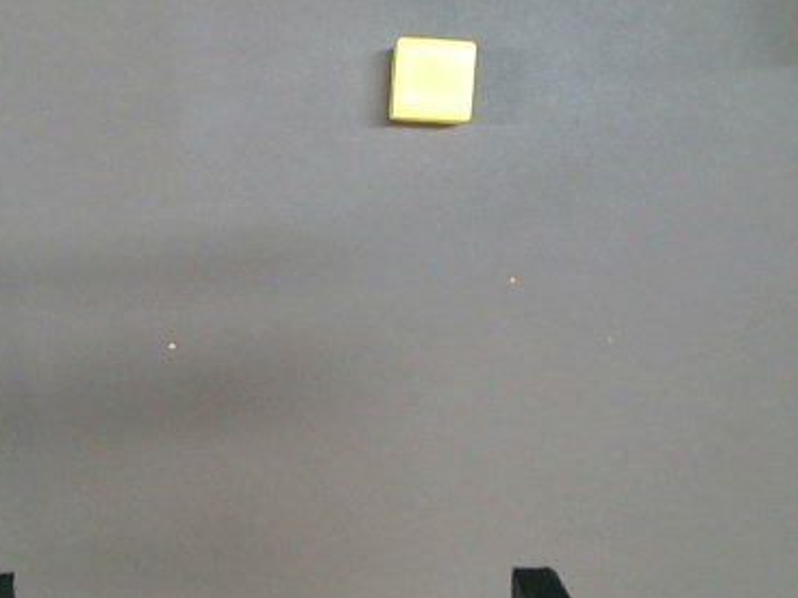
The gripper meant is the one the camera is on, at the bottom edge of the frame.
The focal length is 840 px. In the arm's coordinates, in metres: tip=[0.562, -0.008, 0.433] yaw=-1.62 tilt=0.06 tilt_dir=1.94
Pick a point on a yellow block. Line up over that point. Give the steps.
Yellow block: at (433, 70)
Where the gripper would land: (334, 277)
Offset right in the image ≈ 0.064 m
Offset up in the image ≈ 0.137 m
Image right, in the arm's axes = (cos(yaw), sin(yaw)) = (cos(-1.62), sin(-1.62)) = (-0.049, -0.999)
Image up, in the arm's axes = (-sin(yaw), cos(yaw)) = (0.999, -0.049)
Move = offset right × image right + offset up × image up = 0.064 × (-0.049, -0.999) + 0.137 × (0.999, -0.049) = (0.134, -0.071) m
Goal = tip + move = (0.562, -0.008) + (0.134, -0.071) = (0.696, -0.079) m
Distance to move = √(0.134² + (-0.071)²) = 0.152 m
Lined up already (within 0.02 m)? 0.152 ≥ 0.02, so no
